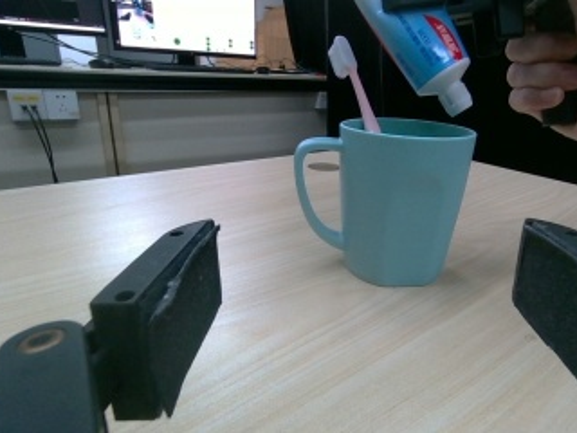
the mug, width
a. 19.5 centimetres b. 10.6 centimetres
b
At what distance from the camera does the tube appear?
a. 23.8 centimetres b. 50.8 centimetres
a
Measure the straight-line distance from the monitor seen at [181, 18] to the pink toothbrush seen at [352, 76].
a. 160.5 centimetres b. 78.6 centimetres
a
